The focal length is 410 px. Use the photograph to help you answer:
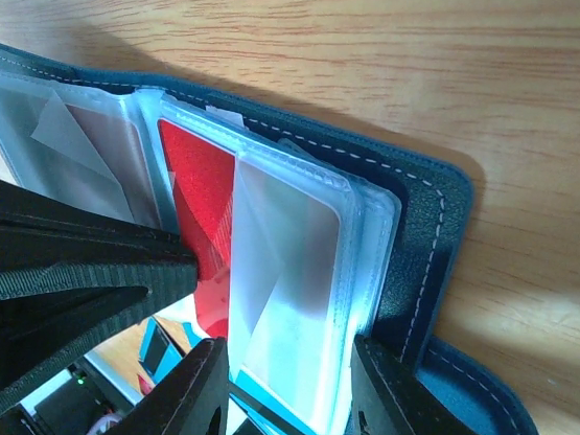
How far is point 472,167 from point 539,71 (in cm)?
1.6

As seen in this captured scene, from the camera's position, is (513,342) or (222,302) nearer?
(513,342)

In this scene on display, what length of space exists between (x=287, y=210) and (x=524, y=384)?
0.06 meters

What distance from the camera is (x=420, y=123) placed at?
2.52 inches

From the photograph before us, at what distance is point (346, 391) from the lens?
10.8cm

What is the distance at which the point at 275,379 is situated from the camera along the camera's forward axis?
12.9cm

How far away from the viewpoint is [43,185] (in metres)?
0.14

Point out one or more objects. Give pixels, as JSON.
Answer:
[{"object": "clear sleeves", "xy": [290, 279]}]

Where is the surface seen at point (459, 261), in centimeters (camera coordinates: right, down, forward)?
(3.0, 0.8, 7.2)

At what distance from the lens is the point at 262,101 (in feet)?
0.27

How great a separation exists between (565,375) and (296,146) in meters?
0.06

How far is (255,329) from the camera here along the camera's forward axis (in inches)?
4.74

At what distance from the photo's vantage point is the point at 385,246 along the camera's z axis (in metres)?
0.07

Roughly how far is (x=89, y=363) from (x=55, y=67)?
449 mm

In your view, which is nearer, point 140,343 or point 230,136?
point 230,136

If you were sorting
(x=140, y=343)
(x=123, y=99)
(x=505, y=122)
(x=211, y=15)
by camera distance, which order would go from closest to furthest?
(x=505, y=122)
(x=211, y=15)
(x=123, y=99)
(x=140, y=343)

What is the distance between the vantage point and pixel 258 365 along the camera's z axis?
0.430 feet

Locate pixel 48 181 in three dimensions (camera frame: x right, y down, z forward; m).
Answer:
(-0.085, -0.013, 0.143)
